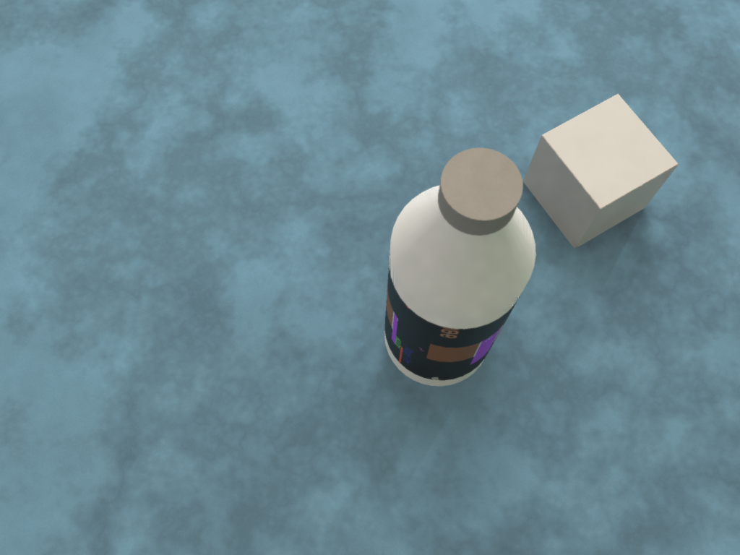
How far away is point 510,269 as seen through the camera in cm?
30.1

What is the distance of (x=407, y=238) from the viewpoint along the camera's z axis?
0.308 metres

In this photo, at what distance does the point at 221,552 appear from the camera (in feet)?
1.310

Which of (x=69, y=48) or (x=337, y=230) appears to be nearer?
(x=337, y=230)

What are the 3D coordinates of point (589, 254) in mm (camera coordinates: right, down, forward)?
(139, -15, 464)

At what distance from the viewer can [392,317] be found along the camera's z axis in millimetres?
374

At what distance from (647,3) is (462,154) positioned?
34.9 centimetres

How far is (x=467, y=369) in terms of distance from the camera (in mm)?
408

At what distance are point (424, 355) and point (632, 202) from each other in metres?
0.168

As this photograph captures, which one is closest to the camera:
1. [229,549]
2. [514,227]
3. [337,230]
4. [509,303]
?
[514,227]

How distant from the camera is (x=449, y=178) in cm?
26.9

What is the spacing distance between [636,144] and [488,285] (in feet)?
0.607

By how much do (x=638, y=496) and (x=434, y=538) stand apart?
117 mm

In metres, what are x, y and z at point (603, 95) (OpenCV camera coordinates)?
(0.161, -0.125, 0.507)

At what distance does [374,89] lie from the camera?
1.669 feet

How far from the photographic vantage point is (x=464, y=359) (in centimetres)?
38.0

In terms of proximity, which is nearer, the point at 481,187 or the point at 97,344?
the point at 481,187
